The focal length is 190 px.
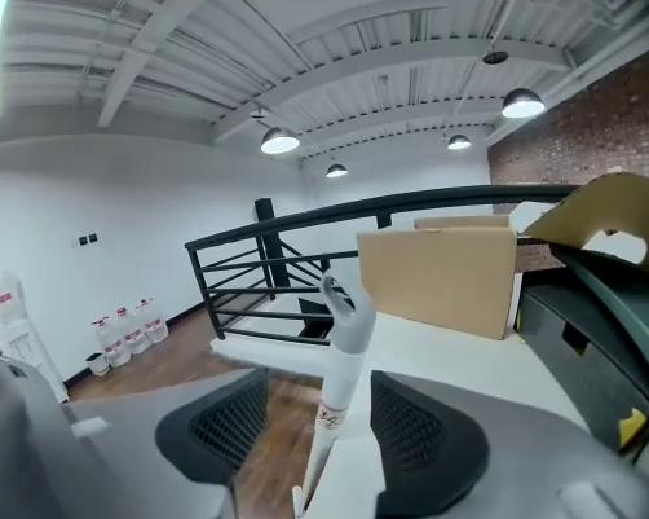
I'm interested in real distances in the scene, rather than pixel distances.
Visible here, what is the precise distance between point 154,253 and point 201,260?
75.2 centimetres

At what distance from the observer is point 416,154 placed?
16.157ft

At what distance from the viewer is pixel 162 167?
2.13m

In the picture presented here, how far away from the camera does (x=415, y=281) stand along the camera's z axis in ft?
0.84

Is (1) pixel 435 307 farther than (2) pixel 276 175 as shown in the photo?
No

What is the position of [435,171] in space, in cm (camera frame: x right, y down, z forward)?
(306.7, -247.7, 486.6)

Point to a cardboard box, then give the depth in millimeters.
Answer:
(438, 277), 231 millimeters

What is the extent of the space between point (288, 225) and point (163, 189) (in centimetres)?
249.0

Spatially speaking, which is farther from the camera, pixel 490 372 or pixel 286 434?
pixel 286 434

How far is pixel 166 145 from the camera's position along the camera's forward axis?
214.1cm

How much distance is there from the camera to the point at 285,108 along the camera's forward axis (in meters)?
2.95

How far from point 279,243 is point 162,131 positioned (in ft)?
8.03

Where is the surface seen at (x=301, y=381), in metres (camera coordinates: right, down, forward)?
(-0.141, 0.772, 1.102)

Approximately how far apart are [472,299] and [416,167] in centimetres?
599.6

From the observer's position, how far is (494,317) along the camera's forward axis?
0.19 metres

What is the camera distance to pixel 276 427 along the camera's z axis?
0.78 m

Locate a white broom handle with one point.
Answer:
[341, 364]

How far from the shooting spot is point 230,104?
2439mm
